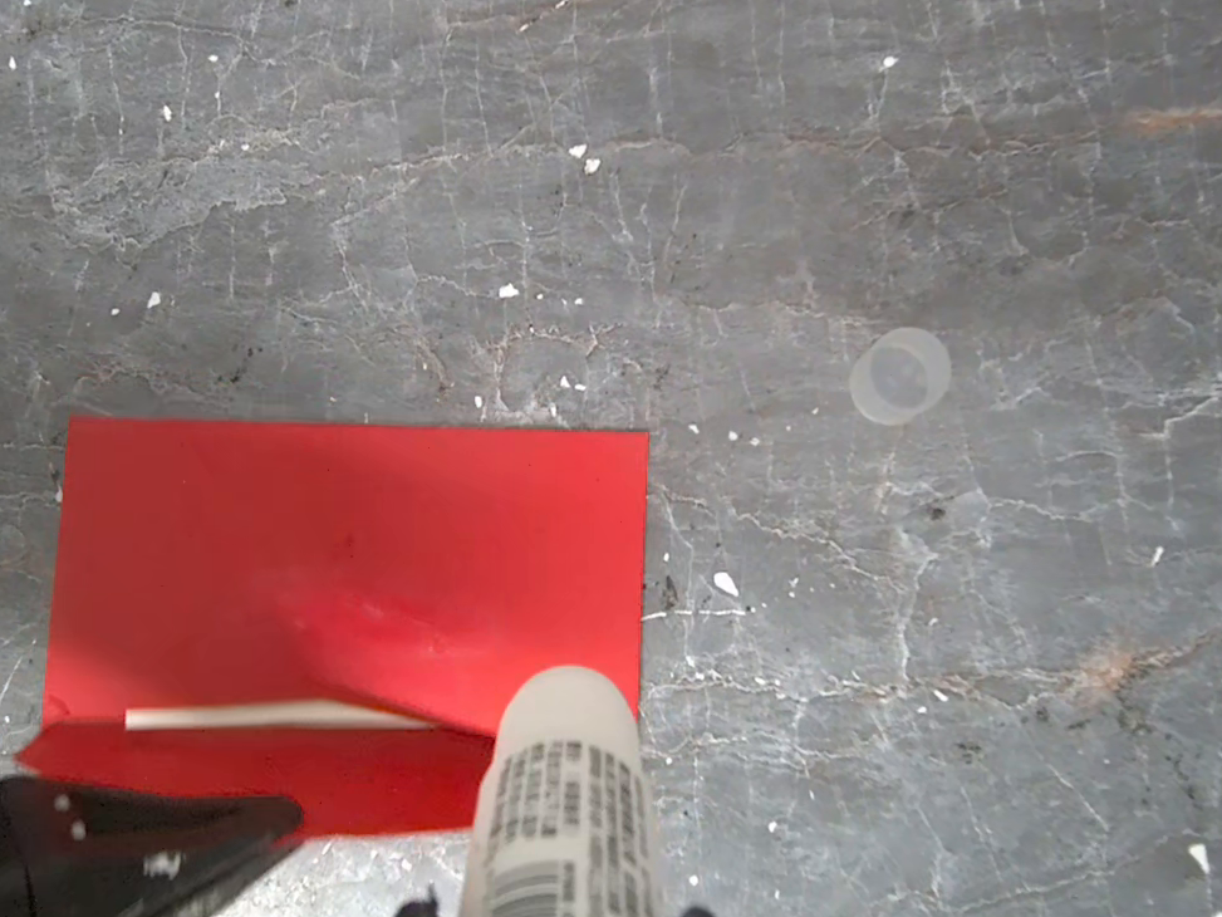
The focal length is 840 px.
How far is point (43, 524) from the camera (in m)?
0.322
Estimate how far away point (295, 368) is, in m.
0.313
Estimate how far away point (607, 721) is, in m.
0.126
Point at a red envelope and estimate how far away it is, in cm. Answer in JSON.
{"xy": [359, 564], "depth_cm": 30.2}
